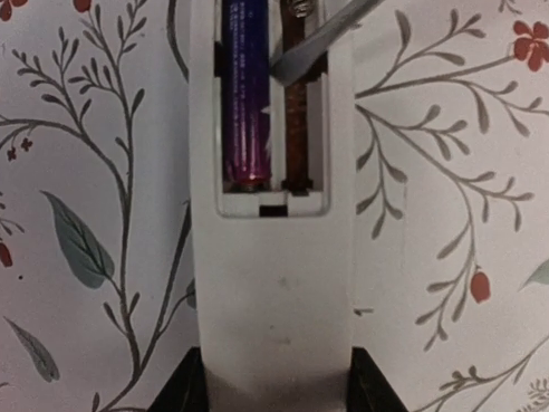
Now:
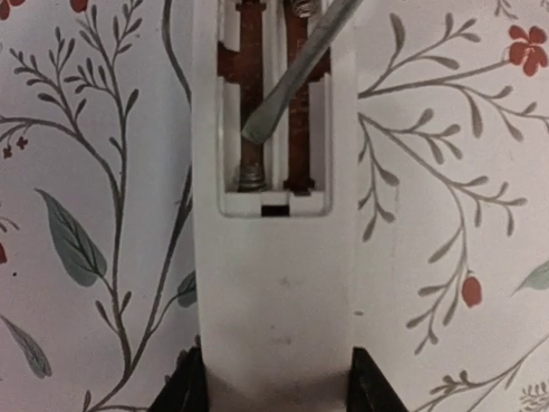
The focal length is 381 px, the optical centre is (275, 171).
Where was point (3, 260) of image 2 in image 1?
[9, 263]
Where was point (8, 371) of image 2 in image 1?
[15, 375]
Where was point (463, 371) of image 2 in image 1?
[472, 366]
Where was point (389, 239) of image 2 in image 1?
[398, 236]
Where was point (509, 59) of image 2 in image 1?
[514, 55]
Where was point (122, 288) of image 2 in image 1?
[130, 289]
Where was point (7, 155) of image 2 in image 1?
[11, 157]
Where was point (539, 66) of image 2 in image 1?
[544, 61]
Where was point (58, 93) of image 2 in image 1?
[62, 94]
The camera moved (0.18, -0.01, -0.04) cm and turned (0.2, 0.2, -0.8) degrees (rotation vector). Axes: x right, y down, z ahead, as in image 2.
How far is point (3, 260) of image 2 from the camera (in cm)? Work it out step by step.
Match in image 1: (9, 263)
Lens distortion: too large to triangulate
Depth ≈ 9.8 cm
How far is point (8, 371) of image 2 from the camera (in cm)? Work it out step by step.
Match in image 1: (15, 375)
Lens distortion: too large to triangulate
Depth ≈ 10.0 cm
